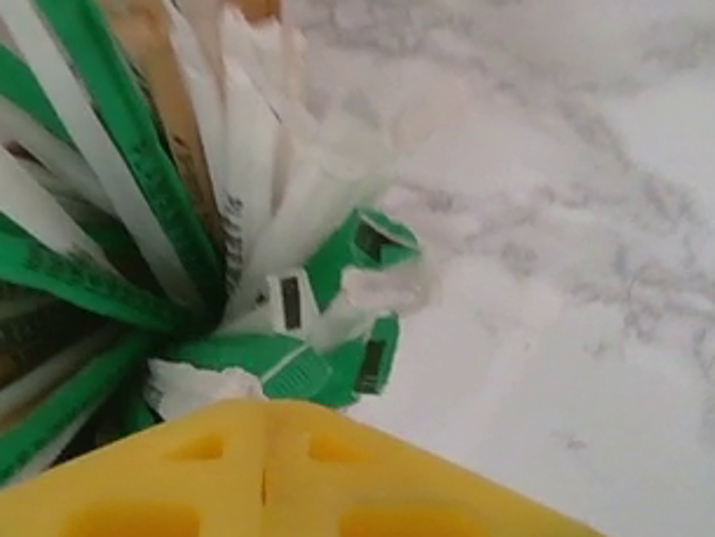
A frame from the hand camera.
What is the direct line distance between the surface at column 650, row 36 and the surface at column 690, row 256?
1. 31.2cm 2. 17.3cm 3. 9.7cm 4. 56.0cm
3.

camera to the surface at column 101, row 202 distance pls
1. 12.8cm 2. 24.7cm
2.

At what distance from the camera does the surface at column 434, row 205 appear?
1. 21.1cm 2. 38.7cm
2.

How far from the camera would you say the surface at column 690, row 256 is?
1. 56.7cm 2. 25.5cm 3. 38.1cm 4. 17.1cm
3.

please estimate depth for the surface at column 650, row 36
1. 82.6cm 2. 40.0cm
2.

